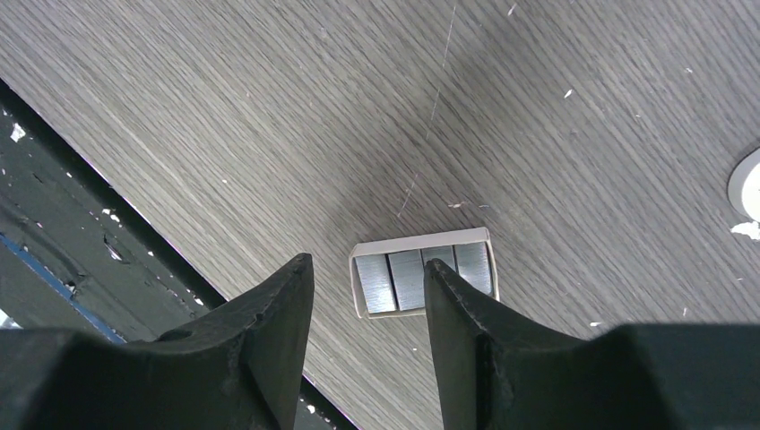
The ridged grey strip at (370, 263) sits 0.3 in from the gripper's fingertips.
